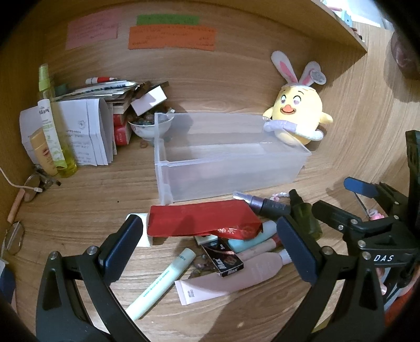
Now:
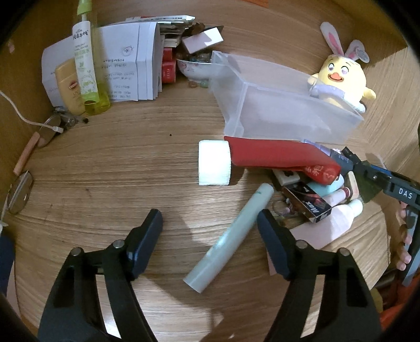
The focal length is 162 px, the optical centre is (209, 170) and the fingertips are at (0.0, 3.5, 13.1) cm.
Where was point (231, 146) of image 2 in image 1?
[150, 220]
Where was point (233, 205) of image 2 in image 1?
[158, 260]
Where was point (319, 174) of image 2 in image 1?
[236, 232]
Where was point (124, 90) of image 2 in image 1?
[85, 156]
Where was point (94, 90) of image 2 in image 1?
[61, 158]
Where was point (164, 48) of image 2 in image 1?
[113, 115]
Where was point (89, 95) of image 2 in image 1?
[58, 162]
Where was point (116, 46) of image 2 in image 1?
[73, 119]
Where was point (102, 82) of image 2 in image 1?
[68, 149]
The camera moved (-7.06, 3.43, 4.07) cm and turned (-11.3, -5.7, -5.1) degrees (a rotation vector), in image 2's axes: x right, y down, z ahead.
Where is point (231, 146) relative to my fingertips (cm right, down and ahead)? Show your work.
Same point in image 1: (150, 220)
Lens distortion: too large to triangulate
Estimated depth ~ 14.9 cm
Right of the camera = (x - centre x) * depth / focal length = (231 - 209) * 14.9 / 162 = 2.0 cm
Down from the camera = (y - centre y) * depth / focal length = (146 - 170) * 14.9 / 162 = -2.2 cm
From the fingertips = (right, down, depth) - fingertips = (2.0, -2.2, 14.9) - (0.0, 3.5, 13.1) = (2.0, -5.7, 1.8) cm
Is that point where the fingertips would close? no
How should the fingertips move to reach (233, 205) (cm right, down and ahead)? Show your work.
Same point in image 1: (158, 260)
Lens distortion: too large to triangulate
Estimated depth ~ 14.0 cm
Right of the camera = (x - centre x) * depth / focal length = (233 - 209) * 14.0 / 162 = 2.1 cm
Down from the camera = (y - centre y) * depth / focal length = (205 - 170) * 14.0 / 162 = 3.0 cm
From the fingertips = (right, down, depth) - fingertips = (2.1, 3.0, 14.0) - (0.0, 3.5, 13.1) = (2.1, -0.5, 0.9) cm
Is that point where the fingertips would close? maybe
